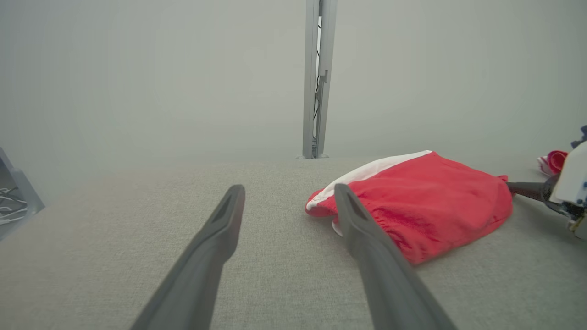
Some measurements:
Operator: Please verify whether the lens is less than 32 centimetres from the grey metal post at 316,78.
Robot: nope
Operator: distance point 123,143 and the grey metal post at 316,78
A rough figure will do. Don't use digits.
Robot: sixty centimetres
Operator: How far would I have to move to get from point 81,298 to point 126,197 in a straight line? A rough figure will do. Don't use digits.
Robot: seventeen centimetres
Operator: If I'm looking through this camera, how far away is point 419,64? A rough figure will do. Don't use digits.
Robot: sixty-three centimetres
Operator: For this photo, is point 46,181 or point 126,197 closer to the camera?
Robot: point 126,197
Operator: What distance is point 81,298 from the camera at? A rough figure will do. Don't use digits.
Robot: nineteen centimetres
Operator: What's the camera depth reading for point 292,157? A rough figure will do. Don't use digits.
Robot: seventy-four centimetres
